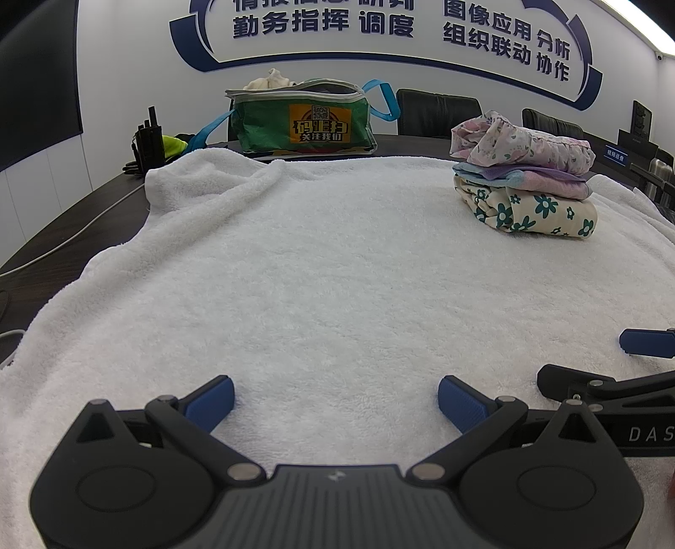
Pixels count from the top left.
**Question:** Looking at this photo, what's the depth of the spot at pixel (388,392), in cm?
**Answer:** 14.8 centimetres.

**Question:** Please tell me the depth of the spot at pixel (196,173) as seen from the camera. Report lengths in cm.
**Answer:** 32.9 centimetres.

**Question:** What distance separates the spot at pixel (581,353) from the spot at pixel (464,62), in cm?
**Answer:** 283.1 centimetres.

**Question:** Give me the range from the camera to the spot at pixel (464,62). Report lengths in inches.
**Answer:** 73.4 inches.

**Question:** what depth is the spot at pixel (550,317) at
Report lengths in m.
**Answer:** 0.190 metres.

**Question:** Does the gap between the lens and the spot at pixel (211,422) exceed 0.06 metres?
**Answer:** Yep.

